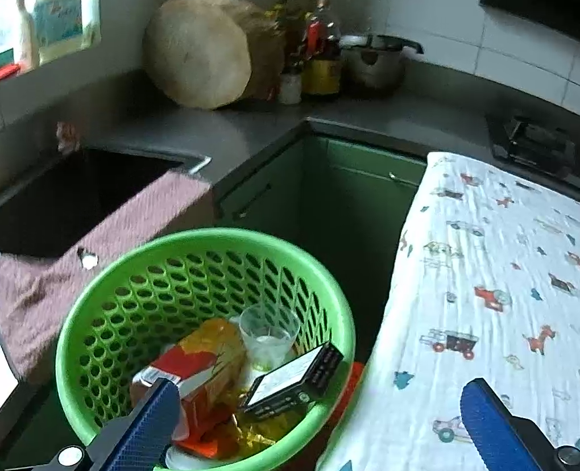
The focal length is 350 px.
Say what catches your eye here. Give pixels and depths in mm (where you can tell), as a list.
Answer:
- green basket (204,359): 311 mm
- dark box (295,382): 229 mm
- clear plastic cup (270,337)
- brown towel (43,299): 331 mm

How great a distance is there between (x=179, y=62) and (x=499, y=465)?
0.957m

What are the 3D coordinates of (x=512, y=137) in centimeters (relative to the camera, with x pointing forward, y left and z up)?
(77.7, -58.0, 28.4)

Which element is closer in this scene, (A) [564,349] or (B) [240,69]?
(A) [564,349]

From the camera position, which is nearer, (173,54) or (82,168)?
(82,168)

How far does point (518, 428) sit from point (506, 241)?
41.2cm

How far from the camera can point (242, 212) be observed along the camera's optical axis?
0.646 meters

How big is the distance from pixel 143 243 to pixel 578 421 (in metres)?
0.511

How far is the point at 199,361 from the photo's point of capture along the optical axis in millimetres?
307

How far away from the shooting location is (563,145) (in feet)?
2.389

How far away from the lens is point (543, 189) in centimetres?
55.5

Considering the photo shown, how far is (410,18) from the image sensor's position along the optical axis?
3.199 ft

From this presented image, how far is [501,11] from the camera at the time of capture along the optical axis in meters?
0.814

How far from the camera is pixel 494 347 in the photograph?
10.80 inches

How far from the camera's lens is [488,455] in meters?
0.075

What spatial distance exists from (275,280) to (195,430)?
0.179 meters

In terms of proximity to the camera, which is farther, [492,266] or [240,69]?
[240,69]

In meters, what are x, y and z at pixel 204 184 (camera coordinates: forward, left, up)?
(0.522, 0.129, 0.079)
